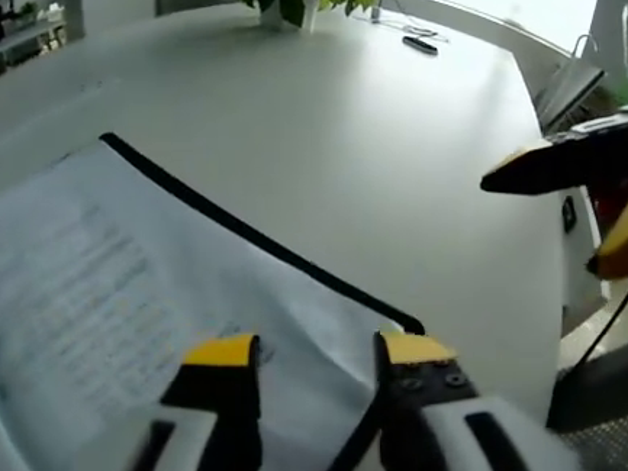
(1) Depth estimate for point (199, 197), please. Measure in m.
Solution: around 0.198 m
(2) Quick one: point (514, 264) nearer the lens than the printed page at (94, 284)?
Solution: no
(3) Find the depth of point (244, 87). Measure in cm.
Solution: around 33.1 cm
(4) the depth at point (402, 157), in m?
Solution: around 0.260 m
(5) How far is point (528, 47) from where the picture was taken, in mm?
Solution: around 1340 mm
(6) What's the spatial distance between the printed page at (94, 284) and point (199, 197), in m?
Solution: around 0.094 m
